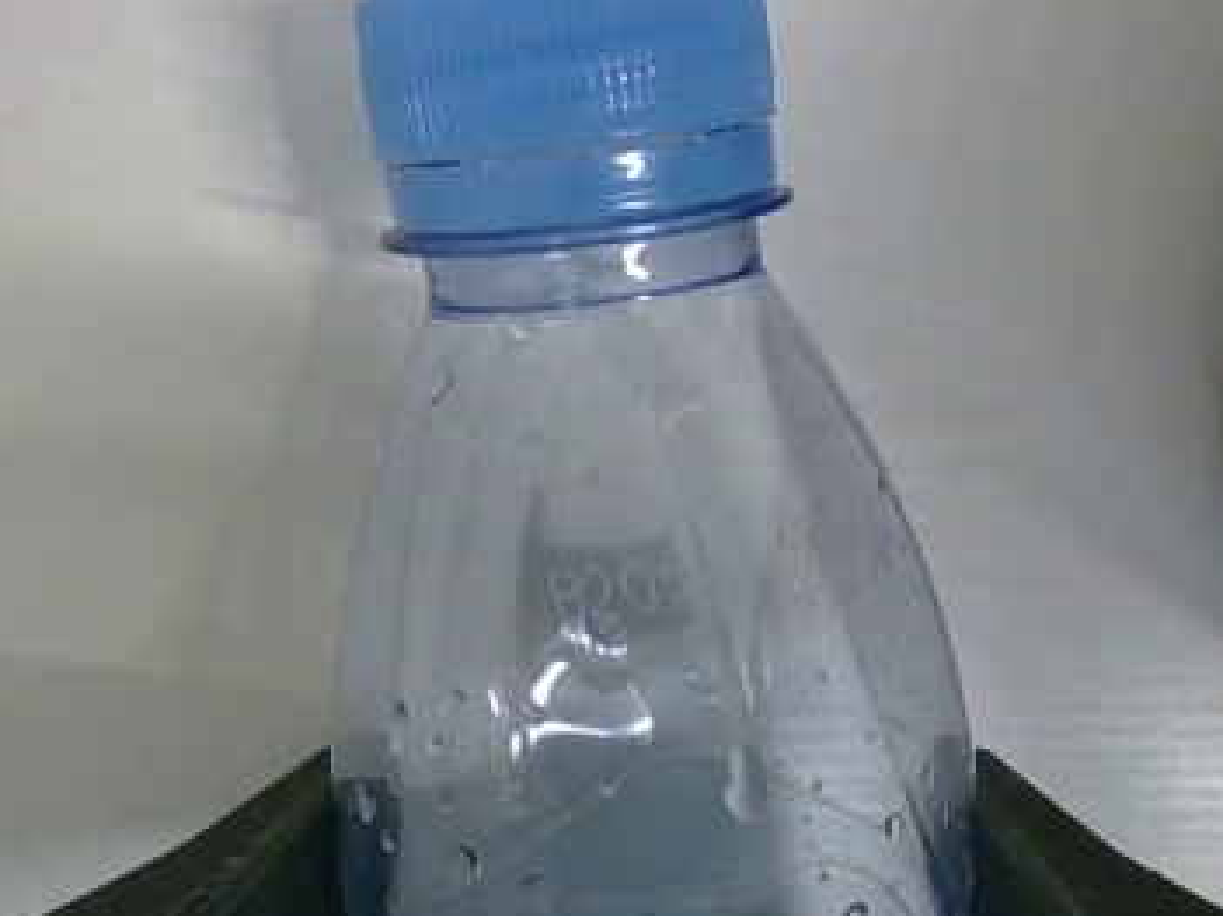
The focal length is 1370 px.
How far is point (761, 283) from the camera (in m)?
0.11
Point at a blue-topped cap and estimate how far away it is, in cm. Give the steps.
Pixel: (590, 92)
Opposite edges: (371, 119), (772, 73)
Apparent size = sqrt((772 - 371)^2 + (119 - 73)^2) = 404 px
Real size: about 3.2 cm
Distance from the camera = focal length * real size / apparent size = 1370 * 3.2 / 404 = 10.9 cm
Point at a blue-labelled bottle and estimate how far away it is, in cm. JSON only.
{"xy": [653, 764], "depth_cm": 10.3}
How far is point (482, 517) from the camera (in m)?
0.10
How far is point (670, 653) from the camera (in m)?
0.10
